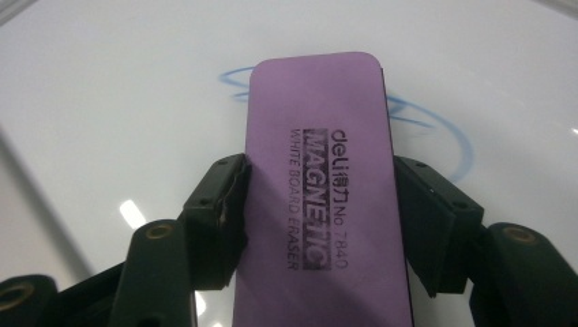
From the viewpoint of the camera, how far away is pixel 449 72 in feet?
0.451

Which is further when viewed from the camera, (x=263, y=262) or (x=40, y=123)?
(x=40, y=123)

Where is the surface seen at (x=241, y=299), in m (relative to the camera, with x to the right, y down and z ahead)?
(-0.012, 0.036, 0.078)

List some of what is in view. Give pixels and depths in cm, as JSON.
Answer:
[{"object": "looping blue marker scribble", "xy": [435, 123], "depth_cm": 13.0}]

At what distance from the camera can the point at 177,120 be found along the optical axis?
14.8cm

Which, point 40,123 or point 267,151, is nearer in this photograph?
point 267,151

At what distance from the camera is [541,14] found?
142 millimetres

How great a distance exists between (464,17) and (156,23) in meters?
0.169

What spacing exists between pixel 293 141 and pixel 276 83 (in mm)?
21

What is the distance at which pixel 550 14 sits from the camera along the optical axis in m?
0.141

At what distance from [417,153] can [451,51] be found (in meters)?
0.057

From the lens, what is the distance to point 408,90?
137mm

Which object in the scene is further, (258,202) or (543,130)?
(543,130)

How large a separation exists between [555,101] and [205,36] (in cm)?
17.2

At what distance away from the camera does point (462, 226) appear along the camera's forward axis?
0.064 metres

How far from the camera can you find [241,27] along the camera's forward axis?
0.164 metres

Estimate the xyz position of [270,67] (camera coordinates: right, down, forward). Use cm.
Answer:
(-0.6, -3.2, 9.9)

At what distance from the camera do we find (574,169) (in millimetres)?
116
